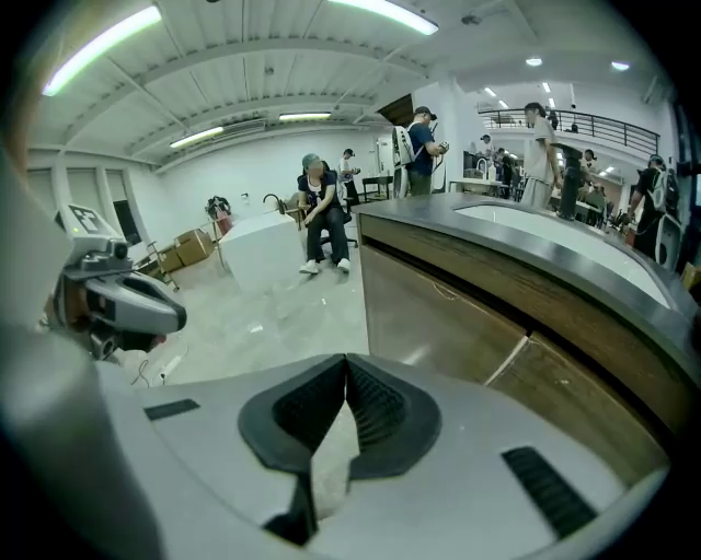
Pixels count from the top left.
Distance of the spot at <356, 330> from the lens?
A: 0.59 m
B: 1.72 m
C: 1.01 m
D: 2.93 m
C
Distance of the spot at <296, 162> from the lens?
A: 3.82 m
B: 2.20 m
A
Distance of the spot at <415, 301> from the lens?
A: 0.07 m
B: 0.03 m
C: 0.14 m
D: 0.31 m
D
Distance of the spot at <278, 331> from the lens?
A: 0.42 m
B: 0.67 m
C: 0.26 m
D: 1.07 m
D
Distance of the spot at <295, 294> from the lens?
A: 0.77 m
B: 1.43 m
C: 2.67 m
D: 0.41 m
B
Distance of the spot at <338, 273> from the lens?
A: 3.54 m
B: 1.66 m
B
